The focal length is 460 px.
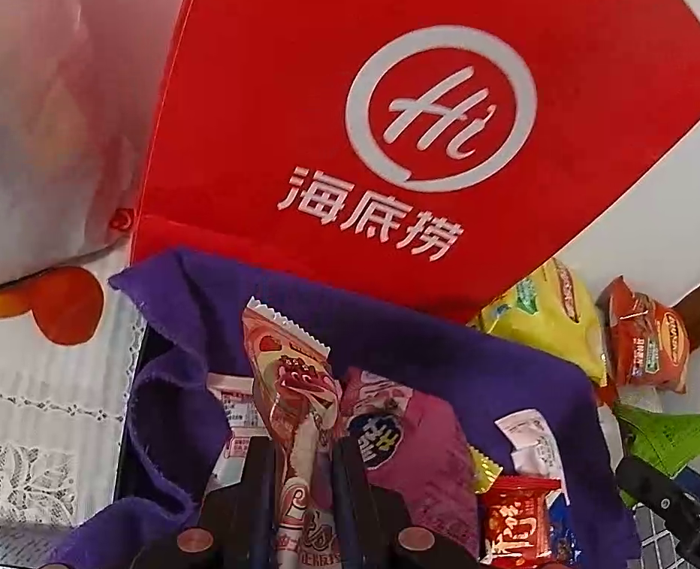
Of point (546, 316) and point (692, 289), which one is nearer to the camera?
point (546, 316)

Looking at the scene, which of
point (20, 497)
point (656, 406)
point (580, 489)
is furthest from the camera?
point (656, 406)

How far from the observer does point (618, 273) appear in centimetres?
48.3

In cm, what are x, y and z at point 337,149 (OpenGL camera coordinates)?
(-0.5, 5.9, -19.7)

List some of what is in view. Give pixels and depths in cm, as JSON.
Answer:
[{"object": "red Haidilao tote bag", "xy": [423, 75], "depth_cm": 17.1}, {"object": "magenta packet", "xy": [423, 451], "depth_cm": 18.7}, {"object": "small red candy pack", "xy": [517, 522], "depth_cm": 23.1}, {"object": "purple cloth", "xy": [535, 383], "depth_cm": 32.7}]

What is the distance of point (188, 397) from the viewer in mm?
186

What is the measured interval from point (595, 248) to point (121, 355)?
45.0cm

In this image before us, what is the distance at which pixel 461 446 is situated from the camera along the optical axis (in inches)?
7.68

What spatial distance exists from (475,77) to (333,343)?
167mm

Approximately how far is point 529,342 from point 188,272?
0.830ft

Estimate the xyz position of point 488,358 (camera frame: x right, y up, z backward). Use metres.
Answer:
(0.097, -0.049, -0.310)

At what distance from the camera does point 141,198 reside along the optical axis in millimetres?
205

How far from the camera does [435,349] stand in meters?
0.295

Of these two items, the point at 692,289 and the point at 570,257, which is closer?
the point at 570,257

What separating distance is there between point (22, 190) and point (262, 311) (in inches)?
4.81

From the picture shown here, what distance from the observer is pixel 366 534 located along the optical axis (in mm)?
75

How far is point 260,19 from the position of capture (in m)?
0.144

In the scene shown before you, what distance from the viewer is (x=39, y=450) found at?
16.4 centimetres
